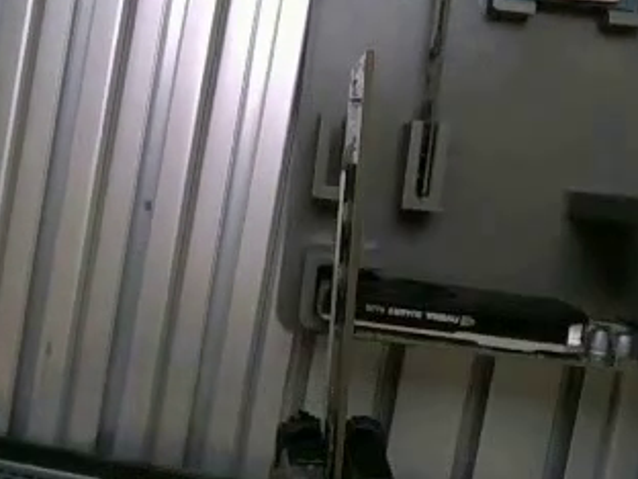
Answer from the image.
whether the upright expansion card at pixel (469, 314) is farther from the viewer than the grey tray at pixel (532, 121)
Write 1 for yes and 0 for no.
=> 0
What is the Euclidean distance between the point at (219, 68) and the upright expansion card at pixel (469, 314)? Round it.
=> They're about 15 centimetres apart.
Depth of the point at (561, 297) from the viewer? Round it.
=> The camera is 35 centimetres from the point at (561, 297).
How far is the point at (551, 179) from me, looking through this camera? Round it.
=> 35 centimetres, roughly.
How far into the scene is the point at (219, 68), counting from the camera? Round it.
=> Somewhere near 34 centimetres.
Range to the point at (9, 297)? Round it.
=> The depth is 34 centimetres.
